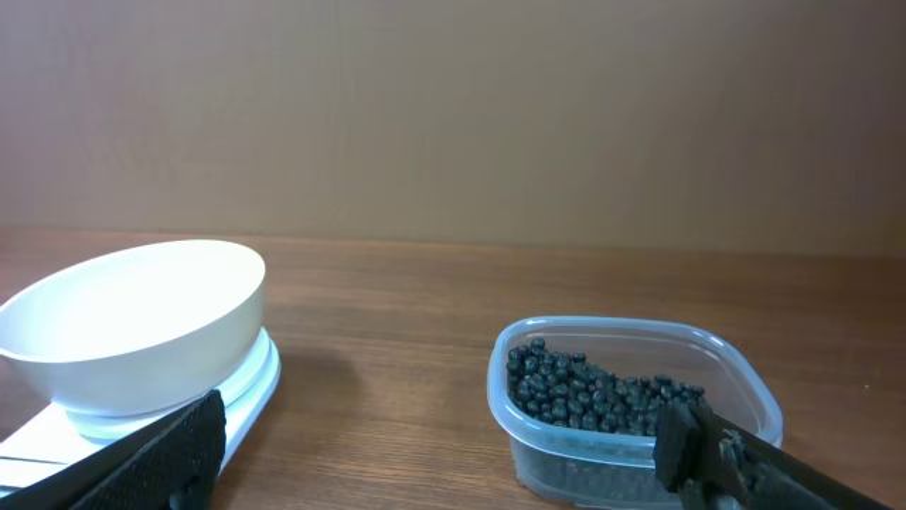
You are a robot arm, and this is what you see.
What's the approach-axis offset to the white bowl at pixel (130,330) from the fingertips?
23.9cm
Robot, how far forward along the gripper's pointing direction is the white scale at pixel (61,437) from your fingertips?
15.2cm
How far should you strafe to line up with the white bowl?
26.1cm left
I need to line up with the white scale. How far sideways?
26.0cm left
